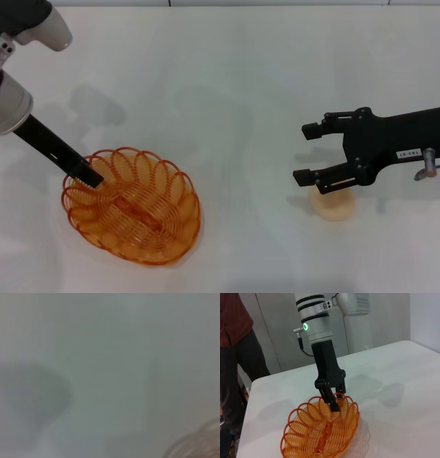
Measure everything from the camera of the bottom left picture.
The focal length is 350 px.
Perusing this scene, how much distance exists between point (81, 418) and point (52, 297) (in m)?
0.077

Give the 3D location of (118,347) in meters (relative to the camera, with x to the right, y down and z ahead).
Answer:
(0.005, -0.018, 0.223)

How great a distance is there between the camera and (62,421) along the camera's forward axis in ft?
0.663

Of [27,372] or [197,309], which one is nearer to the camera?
[27,372]

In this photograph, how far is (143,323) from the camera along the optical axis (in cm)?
23.2

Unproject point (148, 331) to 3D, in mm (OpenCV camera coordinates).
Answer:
(25, -28, 231)

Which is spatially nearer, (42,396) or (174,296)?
(42,396)

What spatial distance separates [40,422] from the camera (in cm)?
19.9

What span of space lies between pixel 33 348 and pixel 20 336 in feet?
0.036

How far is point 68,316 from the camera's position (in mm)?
220

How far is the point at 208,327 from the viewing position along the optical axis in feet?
0.802

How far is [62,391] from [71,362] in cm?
1.9

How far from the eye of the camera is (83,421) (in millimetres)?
205

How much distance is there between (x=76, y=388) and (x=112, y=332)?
4.4 cm

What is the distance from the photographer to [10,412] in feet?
0.642

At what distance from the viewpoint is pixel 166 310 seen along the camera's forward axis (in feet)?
0.785

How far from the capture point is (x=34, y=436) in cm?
19.6

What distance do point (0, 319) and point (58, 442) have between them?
80 millimetres

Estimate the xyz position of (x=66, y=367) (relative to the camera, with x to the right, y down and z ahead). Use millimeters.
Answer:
(-26, -5, 211)

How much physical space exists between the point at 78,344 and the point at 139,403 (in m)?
0.052
